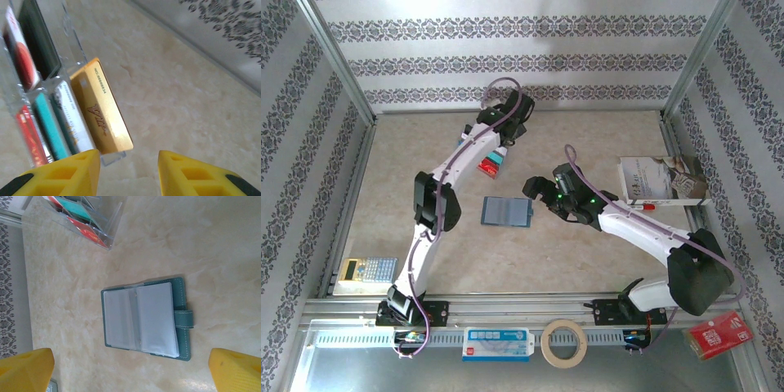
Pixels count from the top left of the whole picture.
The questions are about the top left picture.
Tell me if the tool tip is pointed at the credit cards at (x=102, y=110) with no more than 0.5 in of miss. No.
